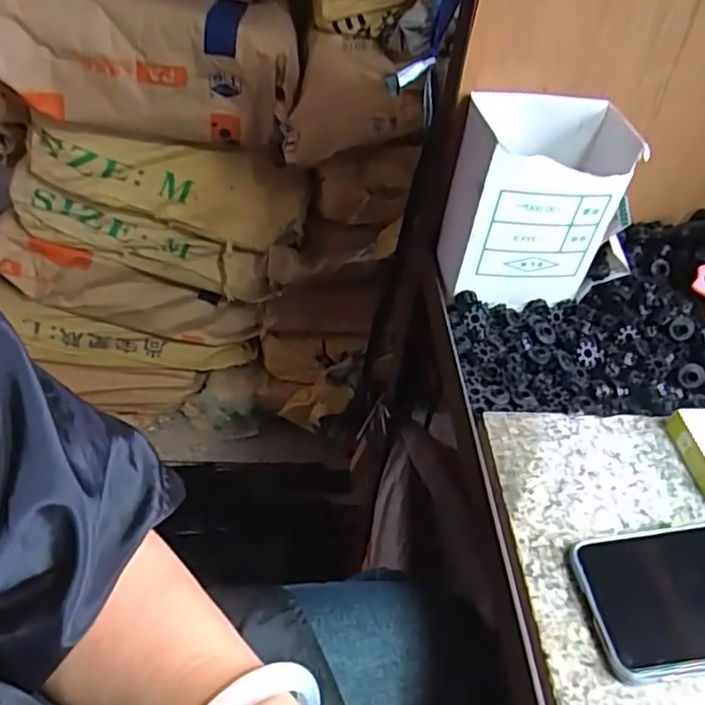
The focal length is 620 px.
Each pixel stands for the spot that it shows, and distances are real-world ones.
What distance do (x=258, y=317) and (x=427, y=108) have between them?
0.820m

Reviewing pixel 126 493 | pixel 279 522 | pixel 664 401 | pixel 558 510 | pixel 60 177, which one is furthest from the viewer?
pixel 279 522

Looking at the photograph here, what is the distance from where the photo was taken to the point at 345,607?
0.449 metres

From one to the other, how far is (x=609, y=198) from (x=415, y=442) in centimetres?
43.7

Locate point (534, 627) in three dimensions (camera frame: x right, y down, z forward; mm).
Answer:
(97, 146, 328)

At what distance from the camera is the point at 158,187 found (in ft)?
3.346

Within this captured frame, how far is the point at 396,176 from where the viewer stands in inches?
38.95

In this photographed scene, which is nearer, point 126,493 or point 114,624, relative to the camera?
point 114,624

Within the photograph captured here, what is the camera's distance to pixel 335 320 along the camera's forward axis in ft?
4.225

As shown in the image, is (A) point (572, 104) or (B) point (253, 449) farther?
(B) point (253, 449)

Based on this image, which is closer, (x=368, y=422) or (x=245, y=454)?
(x=368, y=422)

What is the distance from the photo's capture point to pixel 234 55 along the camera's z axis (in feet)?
2.811

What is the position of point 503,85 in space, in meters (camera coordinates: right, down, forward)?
(0.121, -0.215, 0.496)

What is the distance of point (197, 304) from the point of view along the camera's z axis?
4.089 ft

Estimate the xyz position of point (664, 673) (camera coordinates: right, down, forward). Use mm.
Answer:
(157, 161, 310)

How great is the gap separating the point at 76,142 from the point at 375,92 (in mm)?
494

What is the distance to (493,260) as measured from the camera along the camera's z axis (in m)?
0.520

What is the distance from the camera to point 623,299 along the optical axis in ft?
1.771

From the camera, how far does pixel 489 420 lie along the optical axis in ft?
1.422

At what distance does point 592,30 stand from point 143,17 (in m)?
0.651

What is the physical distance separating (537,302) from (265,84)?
1.790 ft

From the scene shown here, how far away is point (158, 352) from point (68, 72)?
1.941ft

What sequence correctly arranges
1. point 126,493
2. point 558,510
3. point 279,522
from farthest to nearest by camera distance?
1. point 279,522
2. point 558,510
3. point 126,493
